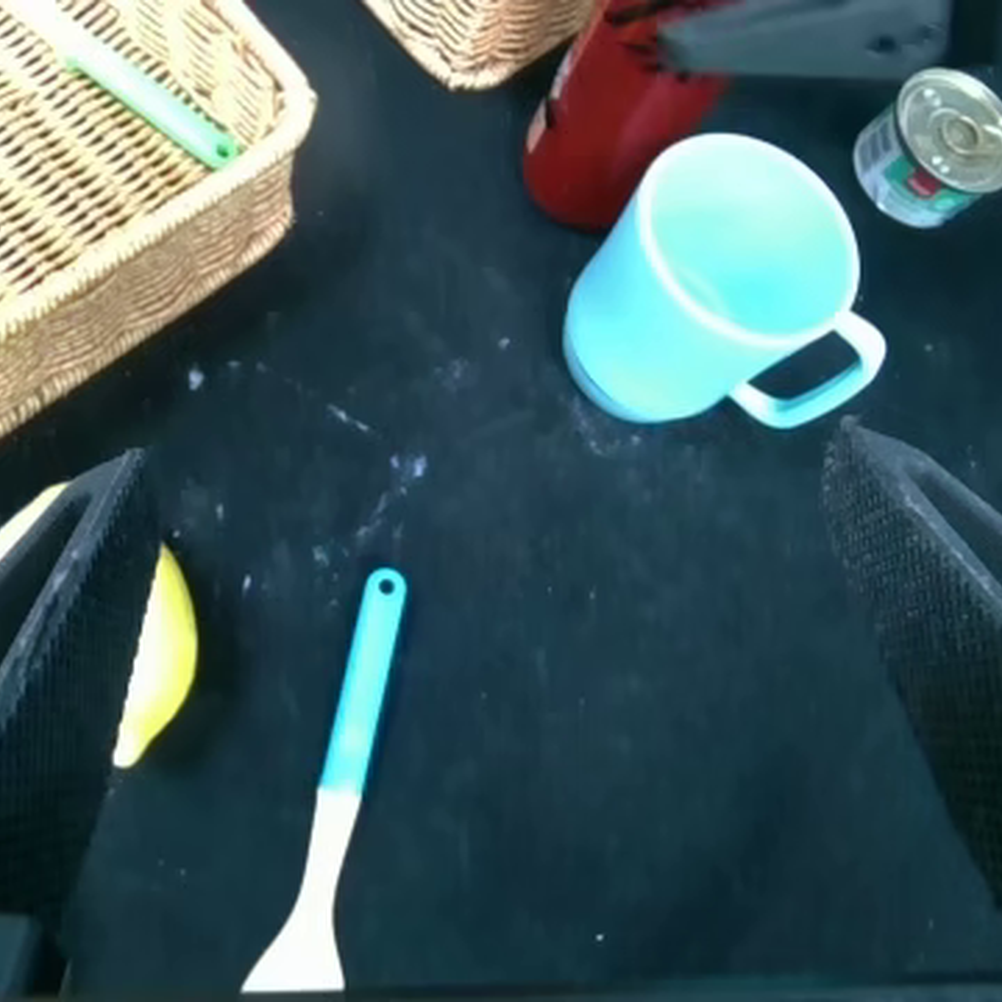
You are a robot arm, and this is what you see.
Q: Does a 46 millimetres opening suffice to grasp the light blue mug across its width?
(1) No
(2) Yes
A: (1) No
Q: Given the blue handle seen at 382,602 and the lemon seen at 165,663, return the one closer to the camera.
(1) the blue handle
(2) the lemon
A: (2) the lemon
